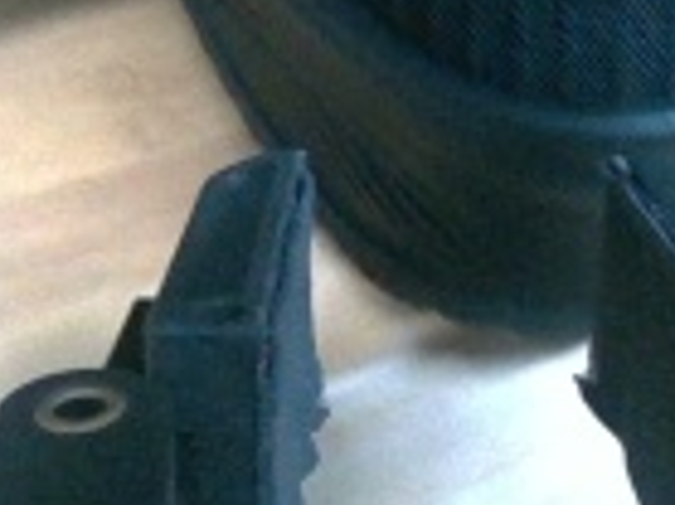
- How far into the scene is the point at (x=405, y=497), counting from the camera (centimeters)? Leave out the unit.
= 14.5
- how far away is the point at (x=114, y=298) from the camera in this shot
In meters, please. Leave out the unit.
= 0.150
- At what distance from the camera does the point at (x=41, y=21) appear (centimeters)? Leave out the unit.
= 17.9
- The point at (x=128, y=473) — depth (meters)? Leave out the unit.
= 0.067
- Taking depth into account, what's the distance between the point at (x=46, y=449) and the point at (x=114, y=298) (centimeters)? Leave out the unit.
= 8.2
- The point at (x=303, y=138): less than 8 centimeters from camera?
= No
